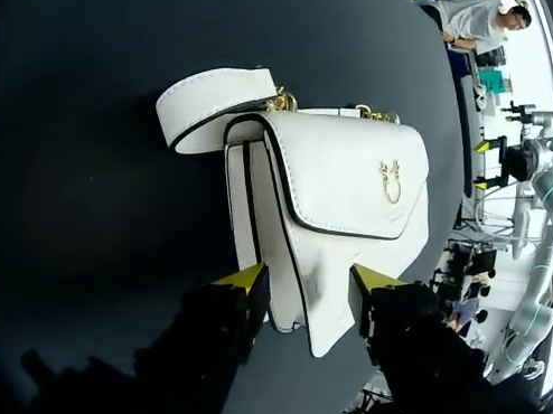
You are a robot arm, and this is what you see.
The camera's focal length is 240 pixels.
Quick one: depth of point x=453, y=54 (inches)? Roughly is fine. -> 111 inches.
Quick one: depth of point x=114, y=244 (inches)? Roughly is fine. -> 4 inches.
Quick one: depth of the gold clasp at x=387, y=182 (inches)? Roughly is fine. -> 5 inches.
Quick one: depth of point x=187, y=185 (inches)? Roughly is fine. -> 5 inches.
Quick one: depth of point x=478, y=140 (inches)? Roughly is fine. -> 49 inches.
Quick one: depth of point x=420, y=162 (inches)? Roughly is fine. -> 7 inches.
